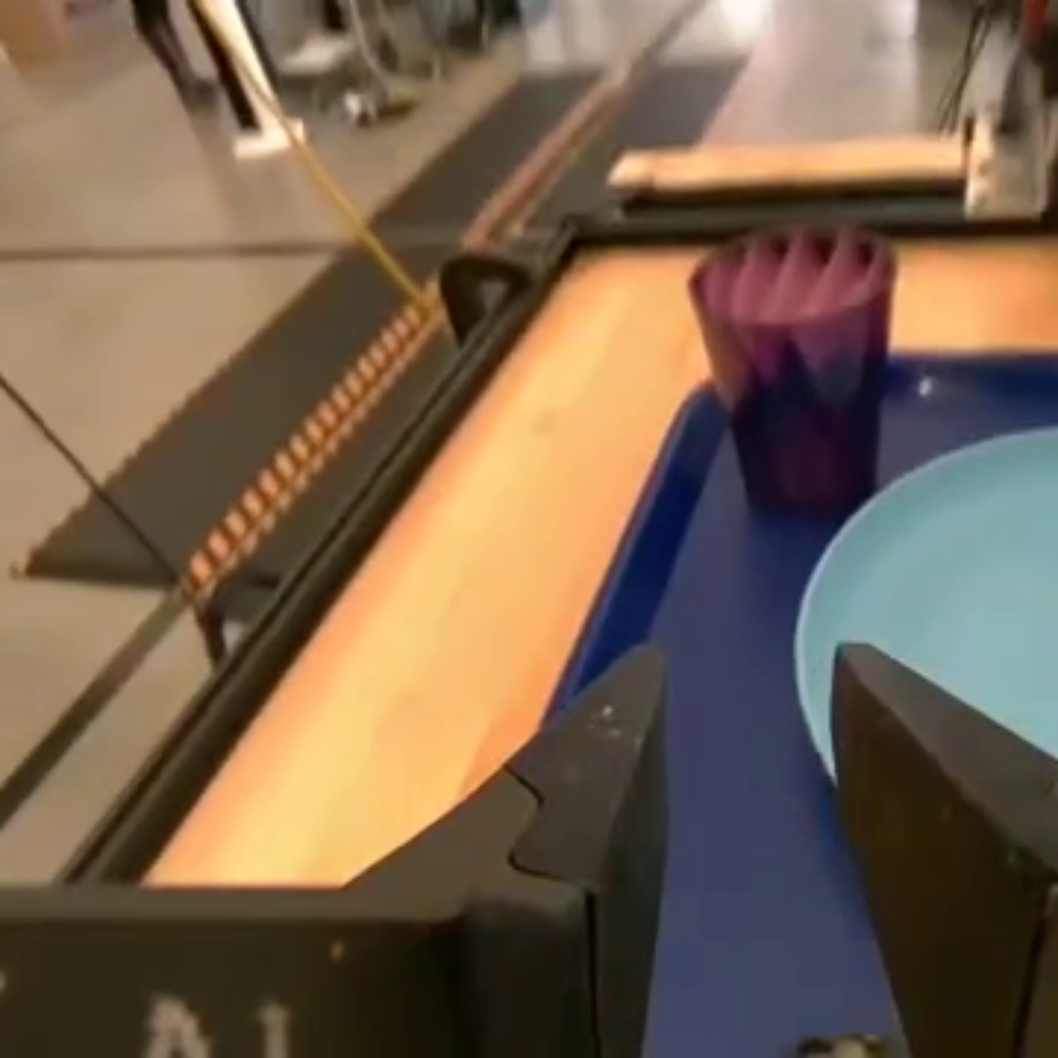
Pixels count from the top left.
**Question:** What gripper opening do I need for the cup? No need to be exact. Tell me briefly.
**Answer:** Something like 73 millimetres.

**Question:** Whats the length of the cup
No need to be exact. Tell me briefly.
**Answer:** 126 millimetres, roughly.

